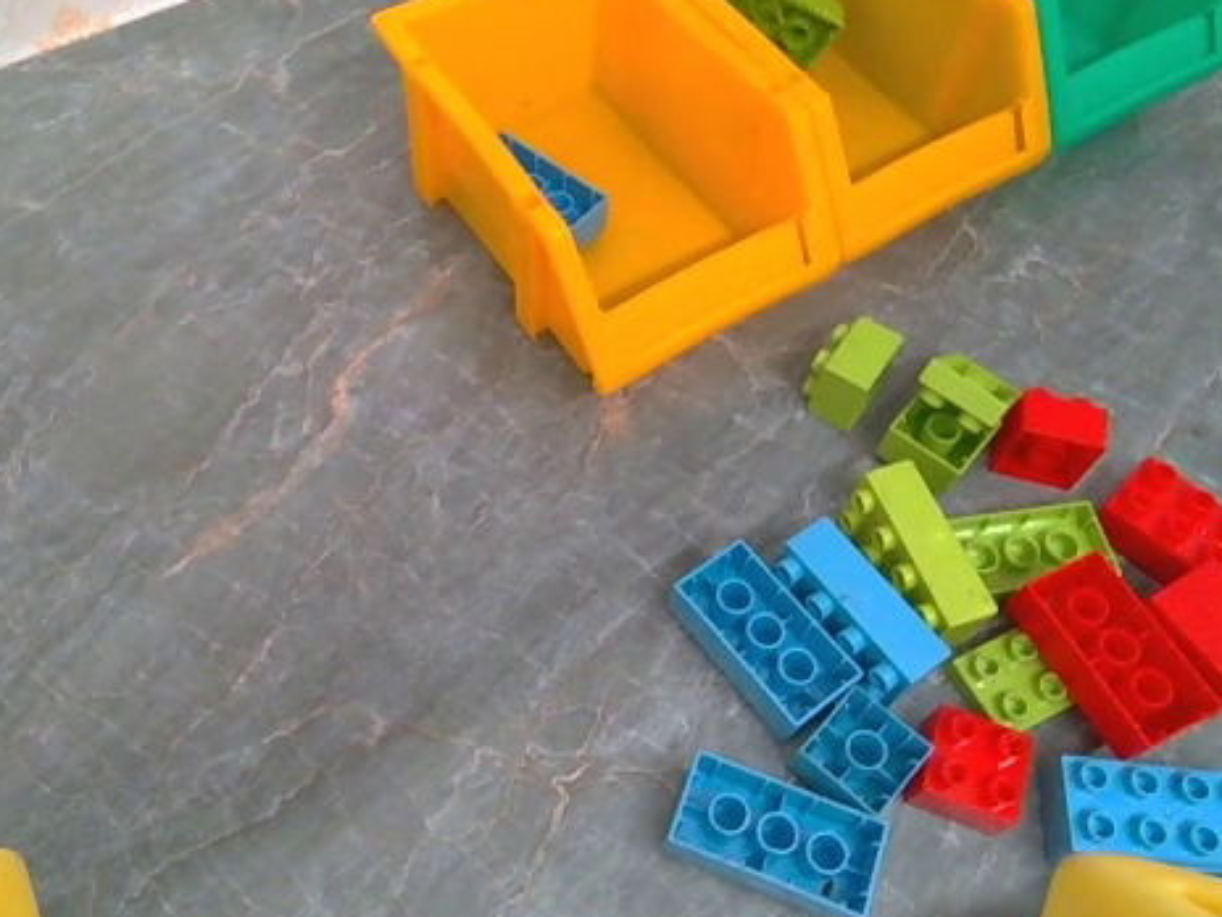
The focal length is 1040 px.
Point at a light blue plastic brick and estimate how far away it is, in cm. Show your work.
Pixel: (759, 831)
Endpoints: (681, 801), (875, 876)
Apparent size = sqrt((875 - 681)^2 + (876 - 801)^2) = 208 px
Physical size ≈ 6.4 cm
Depth = focal length * physical size / apparent size = 1040 * 6.4 / 208 = 32.0 cm
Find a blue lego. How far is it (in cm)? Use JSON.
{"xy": [1199, 818], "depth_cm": 33.1}
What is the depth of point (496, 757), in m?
0.360
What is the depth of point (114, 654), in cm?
37.9
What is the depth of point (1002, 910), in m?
0.336
